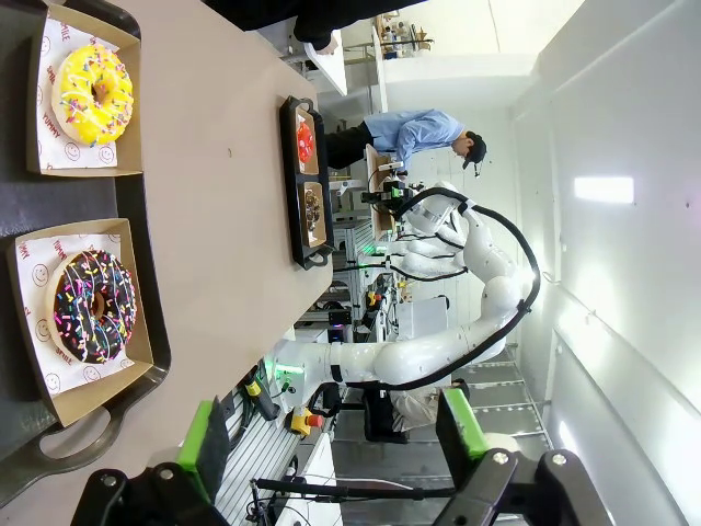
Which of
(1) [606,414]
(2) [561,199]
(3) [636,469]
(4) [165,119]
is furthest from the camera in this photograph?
(2) [561,199]

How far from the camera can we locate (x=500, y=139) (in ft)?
15.130

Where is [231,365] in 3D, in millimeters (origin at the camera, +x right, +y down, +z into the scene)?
(-171, 144, 577)

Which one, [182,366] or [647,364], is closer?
[182,366]

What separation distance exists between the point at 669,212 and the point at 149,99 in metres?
2.766

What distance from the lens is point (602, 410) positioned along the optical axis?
109.99 inches

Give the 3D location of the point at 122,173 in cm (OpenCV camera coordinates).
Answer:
(-20.8, -9.1, 32.6)

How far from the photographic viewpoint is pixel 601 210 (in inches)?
112.67

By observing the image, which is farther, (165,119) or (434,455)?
(434,455)

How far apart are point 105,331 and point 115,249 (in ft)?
0.256

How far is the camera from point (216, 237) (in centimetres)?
55.7

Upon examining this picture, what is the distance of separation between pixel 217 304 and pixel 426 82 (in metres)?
4.513

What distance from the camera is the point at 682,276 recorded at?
179.9 cm

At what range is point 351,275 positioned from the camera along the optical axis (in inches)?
103.98

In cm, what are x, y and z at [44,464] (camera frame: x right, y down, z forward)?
(-22.9, 14.8, 21.5)

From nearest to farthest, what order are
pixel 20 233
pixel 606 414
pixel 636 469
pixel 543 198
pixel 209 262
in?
pixel 20 233, pixel 209 262, pixel 636 469, pixel 606 414, pixel 543 198

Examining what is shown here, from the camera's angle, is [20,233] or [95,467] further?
[95,467]

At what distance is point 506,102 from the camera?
14.598 ft

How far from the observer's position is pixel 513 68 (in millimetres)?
4006

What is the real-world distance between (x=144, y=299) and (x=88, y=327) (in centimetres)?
11.6

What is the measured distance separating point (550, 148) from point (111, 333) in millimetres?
4494

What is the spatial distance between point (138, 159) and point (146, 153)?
0.069 m

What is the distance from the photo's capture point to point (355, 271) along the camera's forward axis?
2616mm
